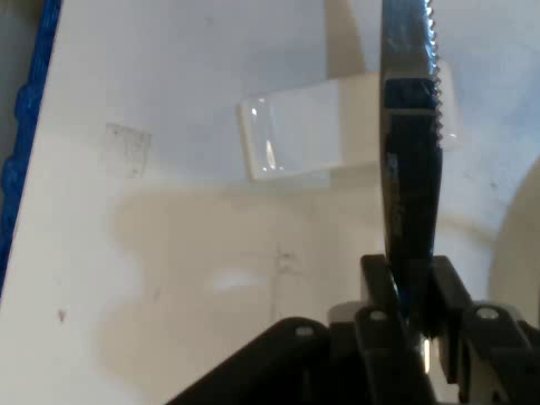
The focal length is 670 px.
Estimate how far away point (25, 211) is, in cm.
26.9
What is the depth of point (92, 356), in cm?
26.5
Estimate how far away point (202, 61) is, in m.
0.259
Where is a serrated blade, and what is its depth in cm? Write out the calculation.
Location: (410, 71)
Edges: (381, 116), (438, 115)
Span in the image = sqrt((438 - 381)^2 + (116 - 115)^2) = 57 px
Physical span ≈ 1.3 cm
Depth = focal length * physical span / span in the image = 670 * 1.3 / 57 = 15.3 cm
